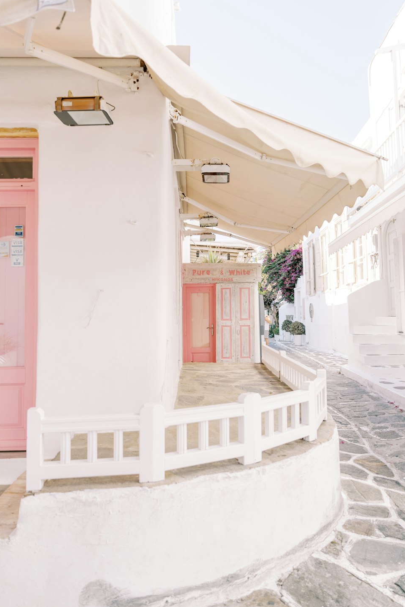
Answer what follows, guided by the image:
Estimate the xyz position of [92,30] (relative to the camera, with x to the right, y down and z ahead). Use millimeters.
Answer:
(-597, -1480, 2106)

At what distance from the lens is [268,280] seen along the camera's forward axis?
29.1 meters

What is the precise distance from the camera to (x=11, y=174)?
392 centimetres

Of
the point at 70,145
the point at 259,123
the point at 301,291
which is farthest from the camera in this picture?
the point at 301,291

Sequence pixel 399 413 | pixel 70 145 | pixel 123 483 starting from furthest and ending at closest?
pixel 399 413 → pixel 70 145 → pixel 123 483

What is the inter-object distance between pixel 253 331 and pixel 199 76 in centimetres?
889

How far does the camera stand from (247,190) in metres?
5.91

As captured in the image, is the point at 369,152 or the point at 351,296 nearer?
the point at 369,152

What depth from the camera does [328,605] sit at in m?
2.41

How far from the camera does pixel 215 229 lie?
994 cm

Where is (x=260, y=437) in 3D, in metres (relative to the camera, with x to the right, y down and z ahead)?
(0.41, 0.96, 2.79)

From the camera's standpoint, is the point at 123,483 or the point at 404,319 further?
the point at 404,319

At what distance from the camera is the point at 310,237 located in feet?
70.8

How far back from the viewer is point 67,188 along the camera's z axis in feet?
11.9

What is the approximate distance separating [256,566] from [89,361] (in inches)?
82.0

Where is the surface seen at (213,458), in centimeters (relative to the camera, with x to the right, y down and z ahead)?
(8, 103, 260)

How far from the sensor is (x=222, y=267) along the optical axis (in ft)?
36.7

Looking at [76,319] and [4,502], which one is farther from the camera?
[76,319]

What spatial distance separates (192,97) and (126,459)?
2.44m

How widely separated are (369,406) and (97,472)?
683 cm

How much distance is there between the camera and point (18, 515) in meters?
2.42

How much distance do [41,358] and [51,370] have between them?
0.47ft

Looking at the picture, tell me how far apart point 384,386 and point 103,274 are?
7.52 m
